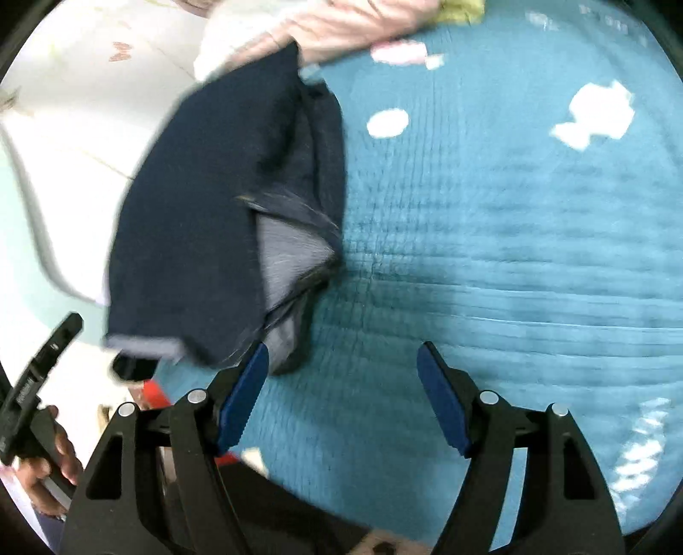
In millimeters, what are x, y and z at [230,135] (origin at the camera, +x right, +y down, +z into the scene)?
(-92, -120, 184)

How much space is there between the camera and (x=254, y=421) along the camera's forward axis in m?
0.201

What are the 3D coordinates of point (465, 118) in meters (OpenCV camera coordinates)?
(0.111, -0.143, 0.185)

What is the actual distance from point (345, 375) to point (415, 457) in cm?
7.6

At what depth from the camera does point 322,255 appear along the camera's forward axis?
0.178 m

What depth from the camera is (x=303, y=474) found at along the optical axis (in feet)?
0.538

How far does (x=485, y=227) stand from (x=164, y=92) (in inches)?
33.82

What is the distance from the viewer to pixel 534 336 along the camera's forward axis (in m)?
0.122

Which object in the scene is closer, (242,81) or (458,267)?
(458,267)

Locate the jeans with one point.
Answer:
[214,222]

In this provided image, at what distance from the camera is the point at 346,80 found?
28.8 centimetres

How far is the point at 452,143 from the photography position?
185mm

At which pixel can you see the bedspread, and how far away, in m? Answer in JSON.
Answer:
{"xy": [491, 214], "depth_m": 0.156}

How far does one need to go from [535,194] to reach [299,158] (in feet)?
0.614

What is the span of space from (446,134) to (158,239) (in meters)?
0.261

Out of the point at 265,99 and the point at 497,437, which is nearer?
the point at 497,437

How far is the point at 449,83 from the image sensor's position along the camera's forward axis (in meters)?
0.204

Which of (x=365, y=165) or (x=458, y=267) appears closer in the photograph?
(x=458, y=267)

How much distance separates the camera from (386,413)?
15.4cm
